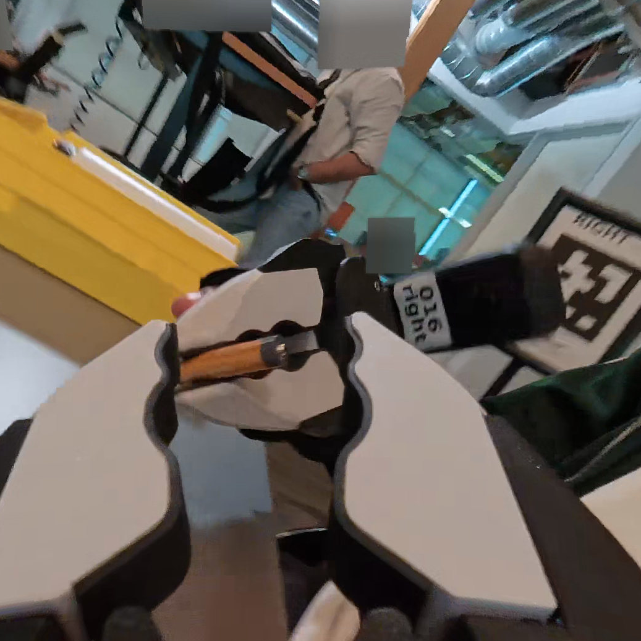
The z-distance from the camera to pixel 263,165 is 2.1 meters.
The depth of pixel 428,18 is 2.9 meters.
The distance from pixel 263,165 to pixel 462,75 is 2.7 meters.
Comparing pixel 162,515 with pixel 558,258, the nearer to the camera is pixel 162,515.
